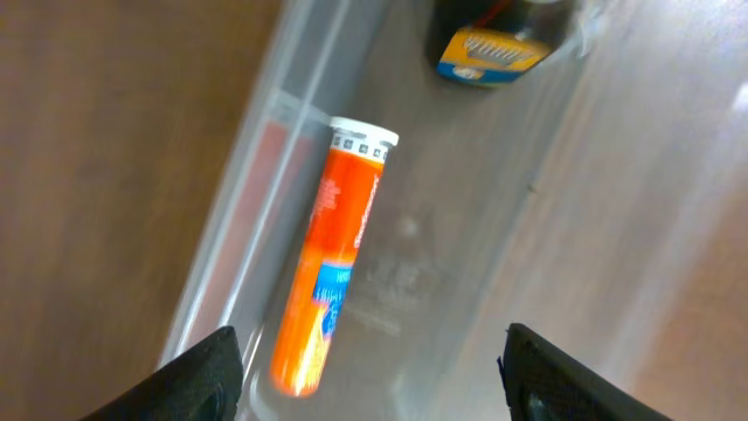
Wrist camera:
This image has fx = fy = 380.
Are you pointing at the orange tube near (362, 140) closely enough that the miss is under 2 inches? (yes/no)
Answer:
Yes
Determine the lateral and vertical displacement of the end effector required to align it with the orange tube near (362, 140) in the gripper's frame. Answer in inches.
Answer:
0.2 inches to the left and 0.9 inches up
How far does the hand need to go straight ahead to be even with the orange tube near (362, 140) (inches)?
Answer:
4.1 inches
